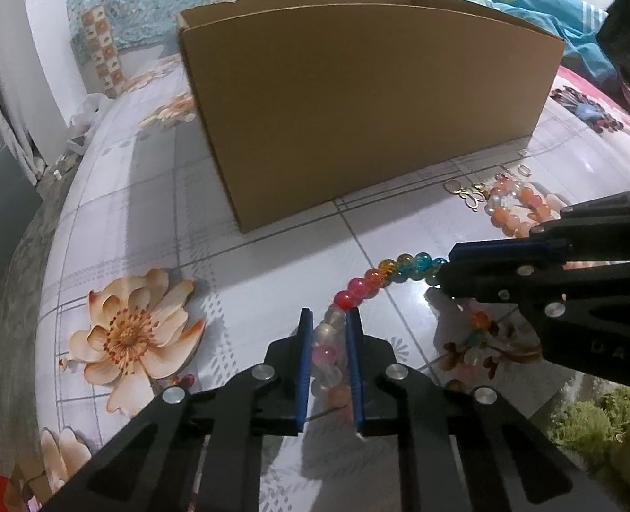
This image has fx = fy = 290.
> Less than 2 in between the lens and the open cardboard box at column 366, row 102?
no
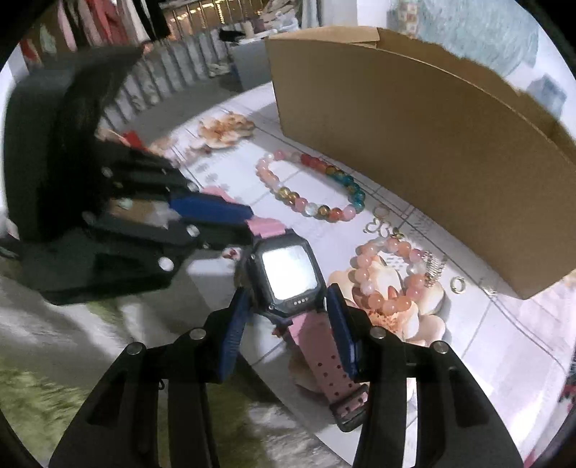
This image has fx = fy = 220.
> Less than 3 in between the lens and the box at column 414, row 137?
no
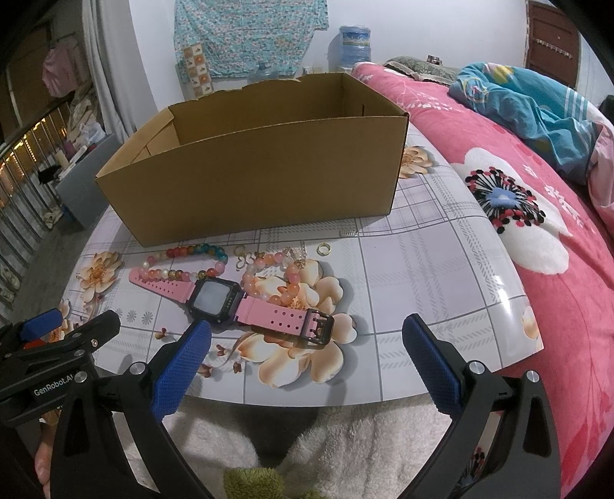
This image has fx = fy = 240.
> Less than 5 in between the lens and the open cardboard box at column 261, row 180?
no
